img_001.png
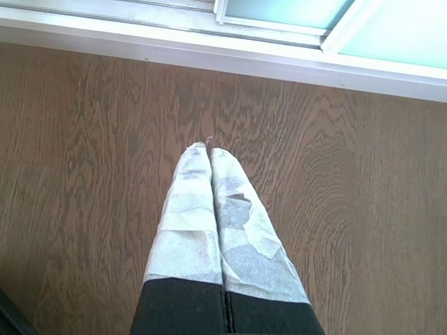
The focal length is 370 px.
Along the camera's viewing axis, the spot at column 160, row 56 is 676 millimetres out.
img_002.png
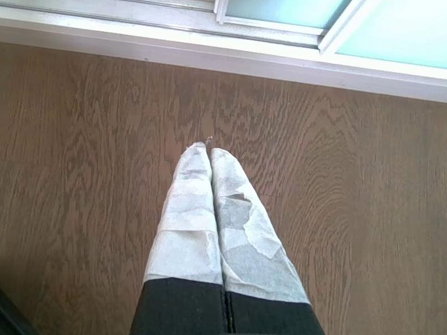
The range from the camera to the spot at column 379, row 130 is 735 millimetres.
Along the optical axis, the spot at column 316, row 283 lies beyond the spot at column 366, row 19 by 108 millimetres.
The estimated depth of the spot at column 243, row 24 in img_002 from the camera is 638 millimetres.
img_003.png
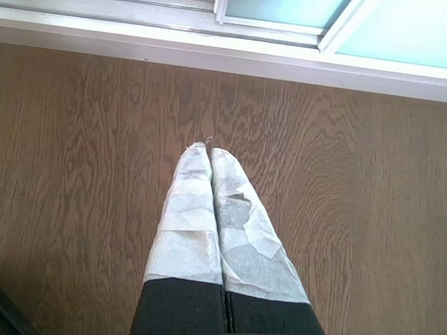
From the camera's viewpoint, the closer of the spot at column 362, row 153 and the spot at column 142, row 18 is the spot at column 142, row 18.
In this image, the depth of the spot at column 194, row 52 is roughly 654 millimetres.
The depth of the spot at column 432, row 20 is 557 millimetres.
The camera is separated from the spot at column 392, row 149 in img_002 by 734 millimetres.
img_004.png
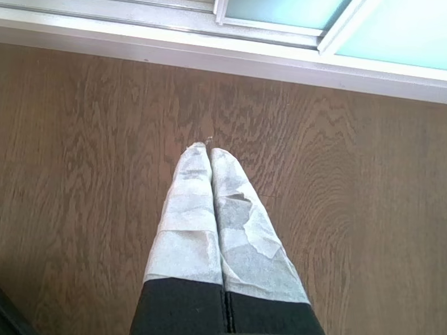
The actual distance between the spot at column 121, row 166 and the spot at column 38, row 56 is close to 267 millimetres.
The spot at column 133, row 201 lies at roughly 633 millimetres from the camera.
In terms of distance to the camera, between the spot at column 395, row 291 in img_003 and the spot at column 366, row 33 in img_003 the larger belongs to the spot at column 395, row 291 in img_003.
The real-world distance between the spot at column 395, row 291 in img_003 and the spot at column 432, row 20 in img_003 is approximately 449 millimetres.
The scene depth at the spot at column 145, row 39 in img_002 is 629 millimetres.
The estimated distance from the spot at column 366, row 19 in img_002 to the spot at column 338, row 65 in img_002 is 124 millimetres.
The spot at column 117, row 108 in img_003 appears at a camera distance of 658 millimetres.
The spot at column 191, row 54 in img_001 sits 669 millimetres from the camera.
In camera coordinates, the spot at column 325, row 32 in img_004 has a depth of 649 millimetres.
